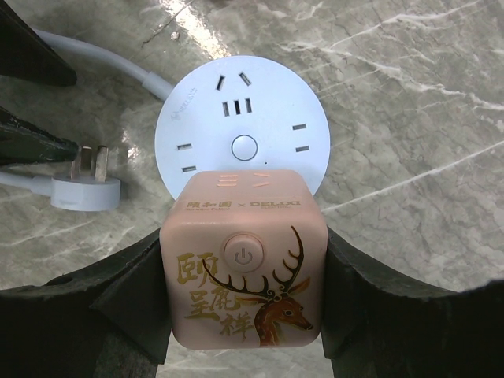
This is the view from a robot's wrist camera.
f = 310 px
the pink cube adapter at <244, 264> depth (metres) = 0.102
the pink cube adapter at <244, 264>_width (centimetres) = 5.4
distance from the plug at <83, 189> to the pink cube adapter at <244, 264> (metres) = 0.114
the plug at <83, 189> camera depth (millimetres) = 168
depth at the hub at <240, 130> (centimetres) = 17.5
